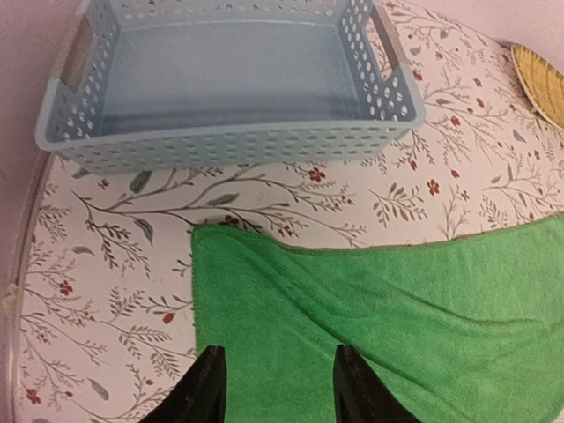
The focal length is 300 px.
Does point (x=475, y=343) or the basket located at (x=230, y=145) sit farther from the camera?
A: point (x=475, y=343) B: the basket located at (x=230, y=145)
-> A
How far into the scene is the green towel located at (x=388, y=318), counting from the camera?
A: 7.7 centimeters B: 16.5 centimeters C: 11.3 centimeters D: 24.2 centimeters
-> D
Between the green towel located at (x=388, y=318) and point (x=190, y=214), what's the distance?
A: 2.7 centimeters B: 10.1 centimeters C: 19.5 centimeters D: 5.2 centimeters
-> C
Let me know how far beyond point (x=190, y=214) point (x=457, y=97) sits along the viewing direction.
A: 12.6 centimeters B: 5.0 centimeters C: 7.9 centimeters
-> C
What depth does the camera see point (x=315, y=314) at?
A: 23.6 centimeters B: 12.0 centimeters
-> A
